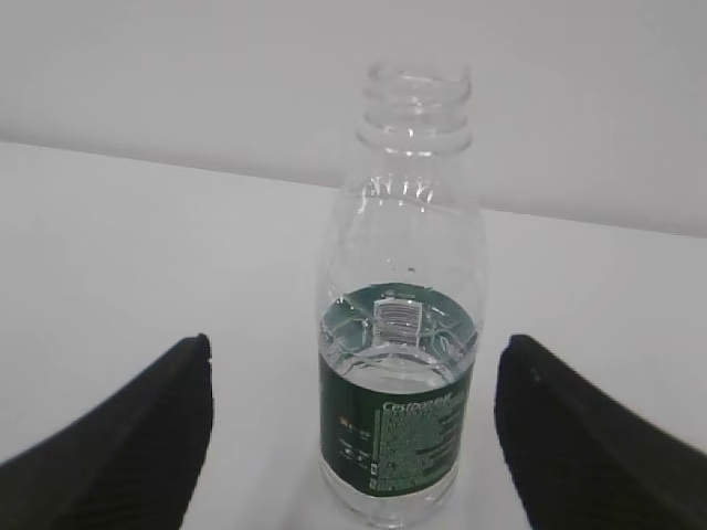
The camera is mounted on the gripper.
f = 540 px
Guess how far the surface at (169,102) is from the lens.
Options: 50.6 centimetres | 35.8 centimetres | 71.6 centimetres
Answer: 50.6 centimetres
Which is the far one, the bottle at (403,377) or the surface at (265,129)?
Options: the bottle at (403,377) | the surface at (265,129)
Answer: the surface at (265,129)
Judging from the image, how far is the surface at (621,74) from the bottle at (403,377)?
Options: 32.6 centimetres | 53.1 centimetres
Answer: 32.6 centimetres
I'd like the distance from the camera to the surface at (621,74).
Options: 39.5 centimetres | 26.6 centimetres
Answer: 39.5 centimetres
The surface at (169,102) is how far from the surface at (303,346)?
Options: 30.9 centimetres | 13.9 centimetres | 20.7 centimetres | 46.1 centimetres
Answer: 30.9 centimetres
